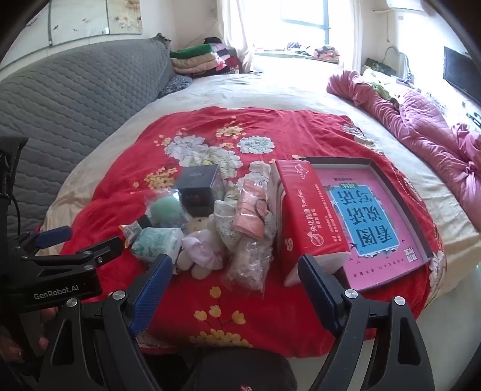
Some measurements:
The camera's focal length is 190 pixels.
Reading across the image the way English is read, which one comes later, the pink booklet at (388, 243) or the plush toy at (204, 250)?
the pink booklet
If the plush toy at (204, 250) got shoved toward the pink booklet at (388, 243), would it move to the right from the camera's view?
yes
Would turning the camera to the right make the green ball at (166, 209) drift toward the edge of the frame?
yes
